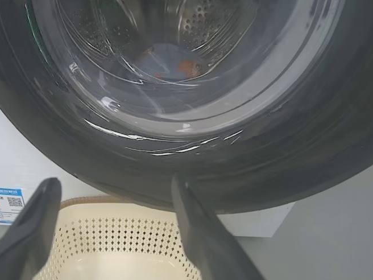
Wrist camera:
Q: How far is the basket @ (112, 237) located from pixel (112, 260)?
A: 4.8 centimeters
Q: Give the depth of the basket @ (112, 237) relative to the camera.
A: 50.4 centimeters
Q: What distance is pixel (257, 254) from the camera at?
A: 59.4 centimeters
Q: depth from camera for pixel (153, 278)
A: 51.0 centimeters
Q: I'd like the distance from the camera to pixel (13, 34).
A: 27.7 centimeters
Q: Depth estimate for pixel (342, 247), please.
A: 65.3 centimeters
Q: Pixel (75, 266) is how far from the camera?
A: 48.4 centimeters
